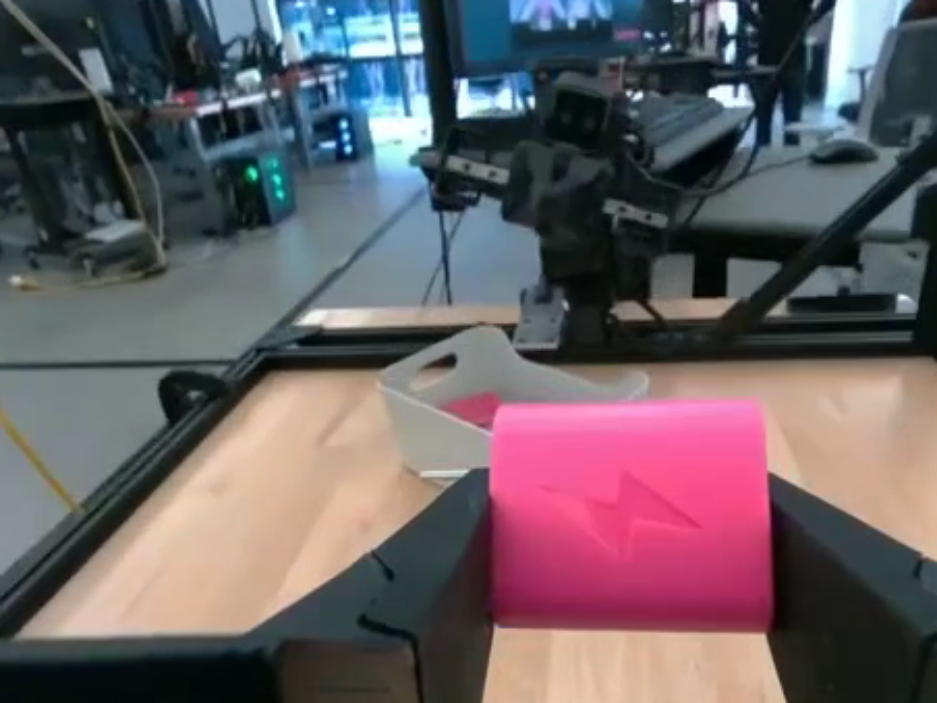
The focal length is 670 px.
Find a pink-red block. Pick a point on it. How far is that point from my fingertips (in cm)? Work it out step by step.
Where the fingertips would meet: pixel (619, 496), depth ≈ 11.0 cm
Pink-red block: pixel (631, 515), depth ≈ 9.0 cm
Ahead = object depth - fingertip depth = 9.0 - 11.0 = -2.0 cm
Right of the fingertips ≈ 0.0 cm
Down from the fingertips ≈ -0.1 cm
Straight-line distance = √(ahead² + right² + down²) = √((-2.0)² + 0.0² + (-0.1)²) = 2.0 cm
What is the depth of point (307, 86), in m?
4.979
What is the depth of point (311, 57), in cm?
491.2
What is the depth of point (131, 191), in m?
3.908
